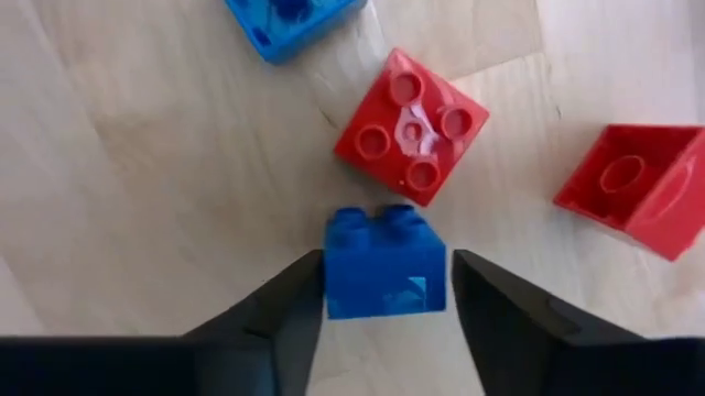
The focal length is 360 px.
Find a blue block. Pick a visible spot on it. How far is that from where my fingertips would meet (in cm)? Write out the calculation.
Where the fingertips would meet: pixel (389, 260), depth ≈ 10.9 cm
Blue block: pixel (386, 249), depth ≈ 9.0 cm
Ahead = object depth - fingertip depth = 9.0 - 10.9 = -1.9 cm
Right of the fingertips ≈ -0.3 cm
Down from the fingertips ≈ -0.6 cm
Distance = √(ahead² + right² + down²) = √((-1.9)² + (-0.3)² + (-0.6)²) = 2.0 cm
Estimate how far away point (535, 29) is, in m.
0.109
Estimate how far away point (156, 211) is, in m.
0.116
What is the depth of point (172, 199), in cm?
11.5
